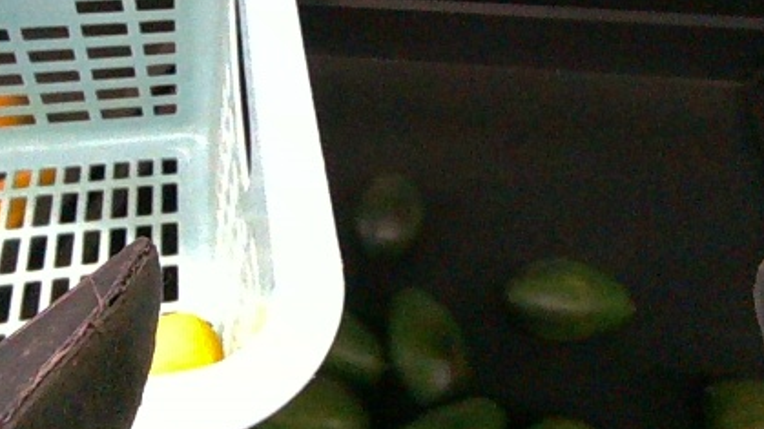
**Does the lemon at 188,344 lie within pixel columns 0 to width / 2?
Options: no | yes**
yes

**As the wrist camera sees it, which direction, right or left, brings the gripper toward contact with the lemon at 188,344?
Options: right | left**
left

